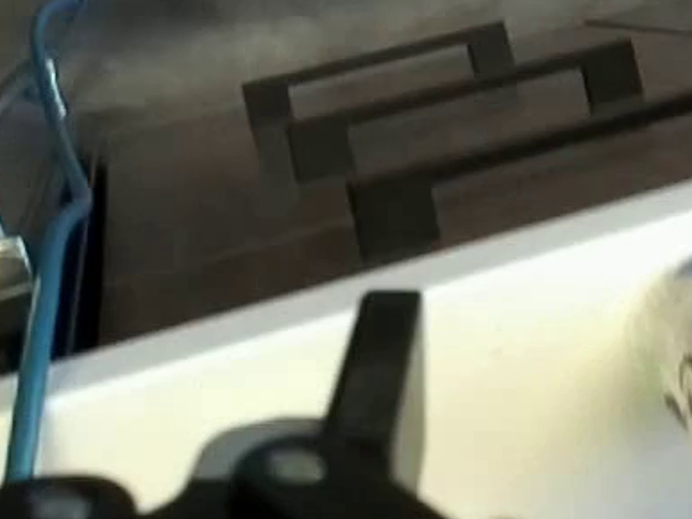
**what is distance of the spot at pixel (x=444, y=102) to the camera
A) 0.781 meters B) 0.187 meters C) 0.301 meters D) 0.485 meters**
A) 0.781 meters

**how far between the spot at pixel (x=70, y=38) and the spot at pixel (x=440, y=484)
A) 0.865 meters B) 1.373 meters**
A) 0.865 meters

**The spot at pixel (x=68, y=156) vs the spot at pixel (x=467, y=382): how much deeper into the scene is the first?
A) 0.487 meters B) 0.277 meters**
B) 0.277 meters

